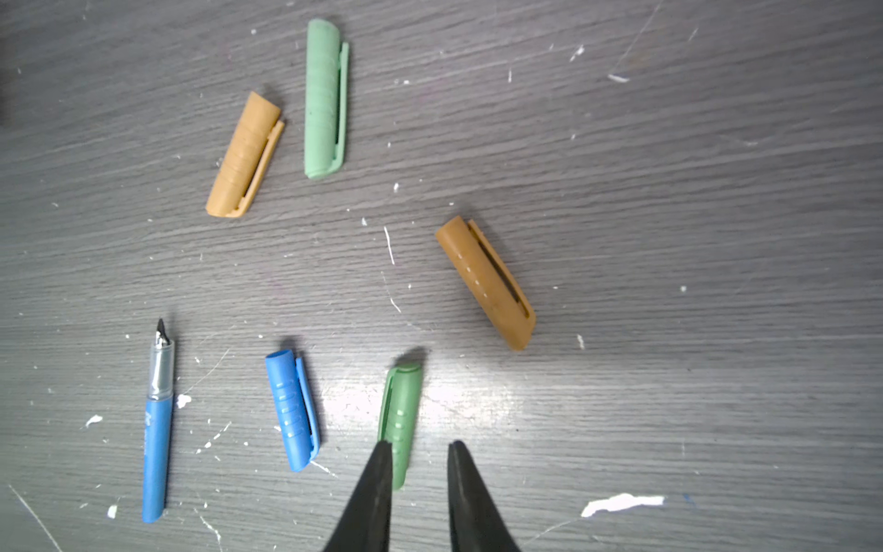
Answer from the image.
(1) Dragging the tan cap seen at x=259, y=129 to the left in the image: away from the centre or toward the centre?
[A] toward the centre
[B] away from the centre
Solution: B
(2) Pushing it away from the image centre, which direction does the tan cap seen at x=259, y=129 go: right or left?
[A] right
[B] left
Solution: B
